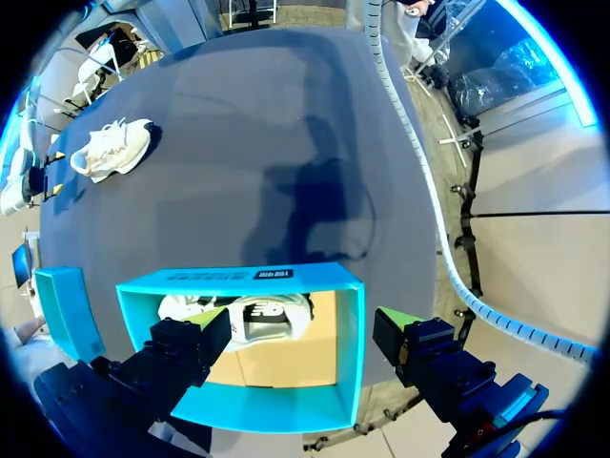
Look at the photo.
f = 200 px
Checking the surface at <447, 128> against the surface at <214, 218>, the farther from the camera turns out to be the surface at <447, 128>.
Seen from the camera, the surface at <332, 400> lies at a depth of 31.3 centimetres.
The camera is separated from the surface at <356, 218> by 36.5 centimetres.
